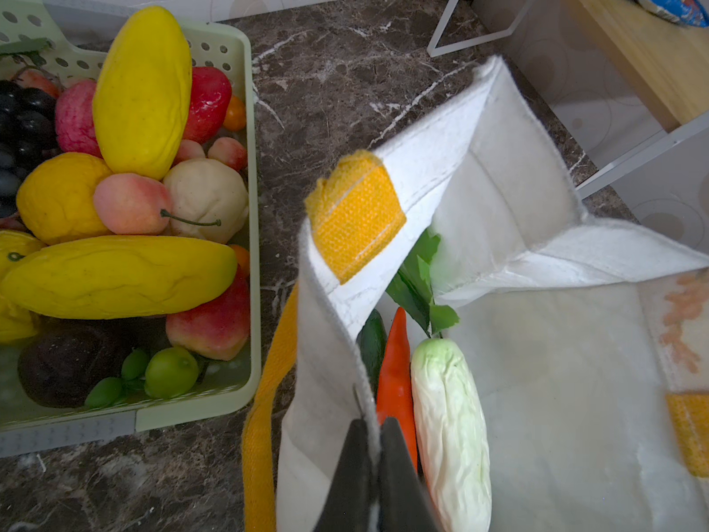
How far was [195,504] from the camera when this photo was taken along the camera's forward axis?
23.2cm

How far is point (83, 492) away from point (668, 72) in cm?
59.7

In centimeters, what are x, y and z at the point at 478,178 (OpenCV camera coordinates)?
(5.8, -3.8, 13.4)

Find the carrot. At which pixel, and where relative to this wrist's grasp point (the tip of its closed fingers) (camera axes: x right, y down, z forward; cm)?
(395, 368), offset (2.9, 2.8, 14.9)

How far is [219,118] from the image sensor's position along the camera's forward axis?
0.944 feet

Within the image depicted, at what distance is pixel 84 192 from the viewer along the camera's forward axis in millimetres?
212

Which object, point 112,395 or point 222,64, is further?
point 222,64

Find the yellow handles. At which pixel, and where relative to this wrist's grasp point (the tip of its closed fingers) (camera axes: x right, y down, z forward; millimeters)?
(356, 212), offset (-5, -69, 12)

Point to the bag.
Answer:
[526,368]

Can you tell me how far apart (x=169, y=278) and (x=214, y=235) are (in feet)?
0.184

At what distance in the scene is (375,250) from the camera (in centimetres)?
11.8

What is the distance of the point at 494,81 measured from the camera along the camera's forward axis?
0.367 feet

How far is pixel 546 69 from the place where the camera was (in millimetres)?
511

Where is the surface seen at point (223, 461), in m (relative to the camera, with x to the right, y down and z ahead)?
(-0.103, 0.145, 0.243)

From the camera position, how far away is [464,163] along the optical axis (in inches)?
5.25

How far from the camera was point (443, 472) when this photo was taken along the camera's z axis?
0.667ft

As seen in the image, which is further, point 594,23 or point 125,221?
point 594,23

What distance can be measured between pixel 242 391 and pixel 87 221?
152 millimetres

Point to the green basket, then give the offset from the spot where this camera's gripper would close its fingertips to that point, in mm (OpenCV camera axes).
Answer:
[253,231], offset (-77, -74, 124)

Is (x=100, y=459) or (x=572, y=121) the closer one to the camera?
(x=100, y=459)

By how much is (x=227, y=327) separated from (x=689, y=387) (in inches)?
10.65
